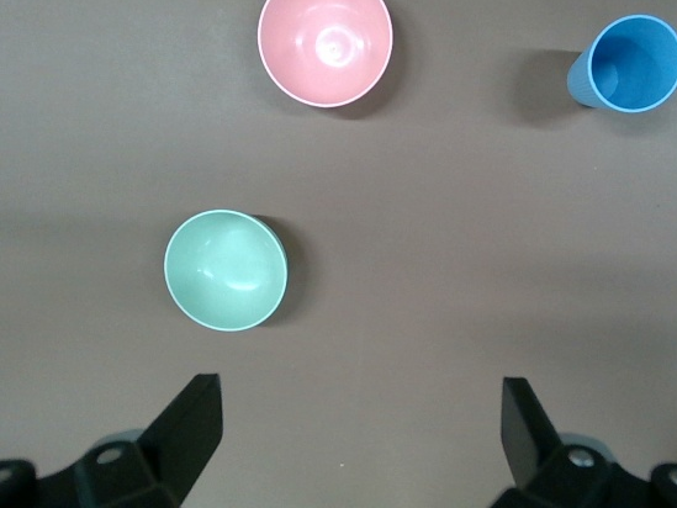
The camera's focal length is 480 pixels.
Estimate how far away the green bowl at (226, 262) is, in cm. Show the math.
Actual size ≈ 13.0 cm
Edge pixels: (164, 270), (286, 270)
Apparent size = 286 - 164 = 122 px
Distance from the camera = focal length · actual size / apparent size = 480 · 13.0 / 122 = 51.1 cm
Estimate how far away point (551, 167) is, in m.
0.53
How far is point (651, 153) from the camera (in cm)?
52.5
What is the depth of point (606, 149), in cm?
52.7
